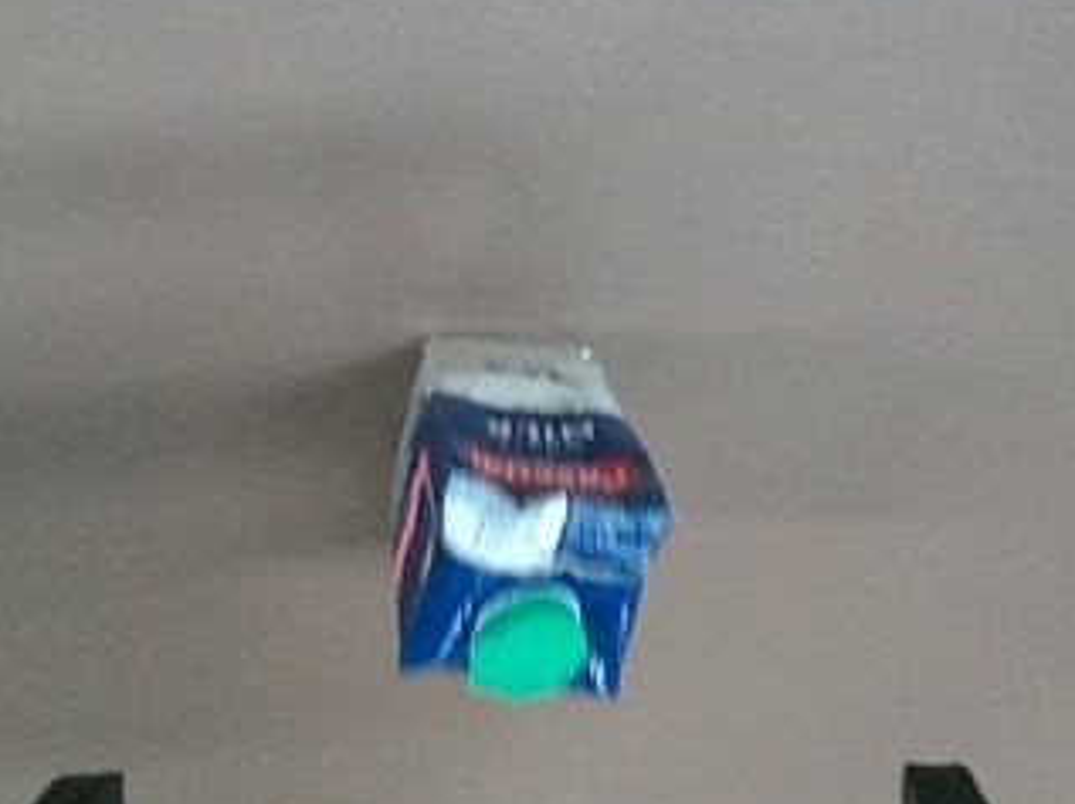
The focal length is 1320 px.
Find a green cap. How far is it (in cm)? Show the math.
Position in the image: (530, 636)
Opposite edges: (473, 641), (584, 641)
Span in pixels = 584 - 473 = 111 px
Real span ~ 3.2 cm
Depth = focal length * real span / span in pixels = 1320 * 3.2 / 111 = 38.1 cm
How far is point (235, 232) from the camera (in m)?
0.534
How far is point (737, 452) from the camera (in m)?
0.578
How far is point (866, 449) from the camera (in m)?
0.583
